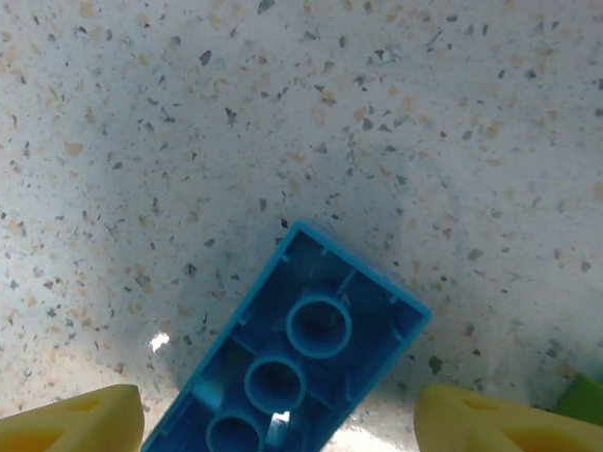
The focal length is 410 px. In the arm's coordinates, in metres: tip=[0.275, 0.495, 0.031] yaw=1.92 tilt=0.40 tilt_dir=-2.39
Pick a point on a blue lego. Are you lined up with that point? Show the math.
Blue lego: at (319, 327)
Going straight down, the gripper lands at: (277, 404)
Offset right in the image ≈ 0.009 m
Offset up in the image ≈ 0.017 m
Image right, in the arm's axes = (cos(yaw), sin(yaw)) = (cos(1.92), sin(1.92)) = (-0.342, 0.940)
Image up, in the arm's axes = (-sin(yaw), cos(yaw)) = (-0.940, -0.342)
Move = offset right × image right + offset up × image up = 0.009 × (-0.342, 0.940) + 0.017 × (-0.940, -0.342) = (-0.019, 0.003) m
Goal = tip + move = (0.275, 0.495) + (-0.019, 0.003) = (0.256, 0.498) m
Distance to move = √((-0.019)² + 0.003²) = 0.019 m
Lined up (within 0.02 m)? 0.019 < 0.02, so yes
